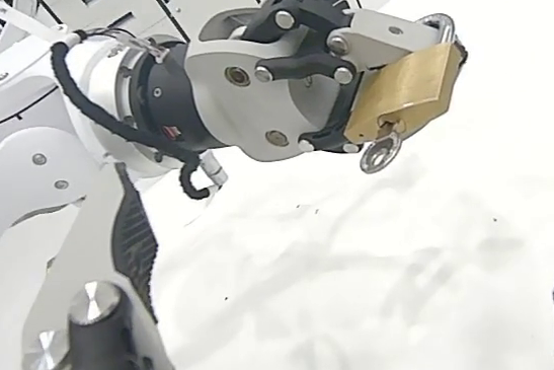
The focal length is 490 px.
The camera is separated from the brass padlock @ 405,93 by 0.19 metres.
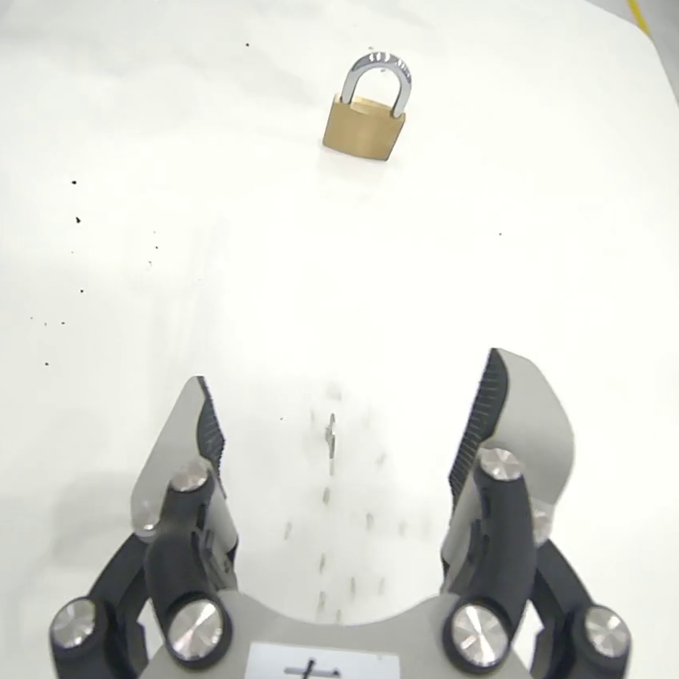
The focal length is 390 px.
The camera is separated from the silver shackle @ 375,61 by 0.20 metres.
